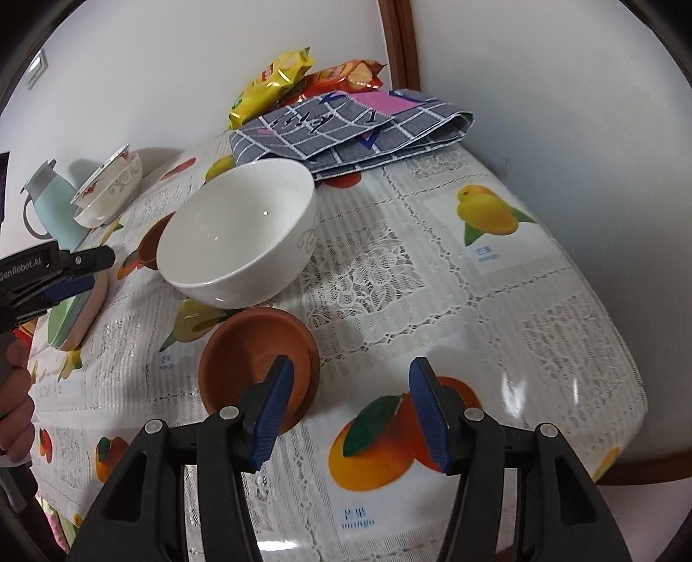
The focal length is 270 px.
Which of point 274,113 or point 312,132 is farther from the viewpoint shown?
point 274,113

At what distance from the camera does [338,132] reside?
257 mm

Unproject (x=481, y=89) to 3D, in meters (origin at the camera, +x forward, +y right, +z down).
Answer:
(0.298, 0.211, -0.333)

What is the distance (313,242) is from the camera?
163mm

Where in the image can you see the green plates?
[71,317]

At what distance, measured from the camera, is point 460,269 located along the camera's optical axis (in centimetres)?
16.4

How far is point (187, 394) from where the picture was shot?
0.152 m

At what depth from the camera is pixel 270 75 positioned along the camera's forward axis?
1.048 ft

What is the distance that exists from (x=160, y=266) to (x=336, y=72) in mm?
423

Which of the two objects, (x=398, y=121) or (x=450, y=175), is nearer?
(x=450, y=175)

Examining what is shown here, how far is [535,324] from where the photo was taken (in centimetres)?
13.5

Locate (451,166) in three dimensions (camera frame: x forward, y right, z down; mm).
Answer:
(235, 101, -131)

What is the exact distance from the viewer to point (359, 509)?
102 millimetres

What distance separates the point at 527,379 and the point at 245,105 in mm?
512

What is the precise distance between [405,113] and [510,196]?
0.517 ft

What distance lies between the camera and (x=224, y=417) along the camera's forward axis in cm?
6.9

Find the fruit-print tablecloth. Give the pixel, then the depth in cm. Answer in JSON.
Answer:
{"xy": [497, 302], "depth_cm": 14.7}

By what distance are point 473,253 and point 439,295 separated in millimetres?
43

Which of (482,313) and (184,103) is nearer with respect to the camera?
(482,313)

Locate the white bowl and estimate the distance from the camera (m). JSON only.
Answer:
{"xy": [238, 231], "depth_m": 0.203}
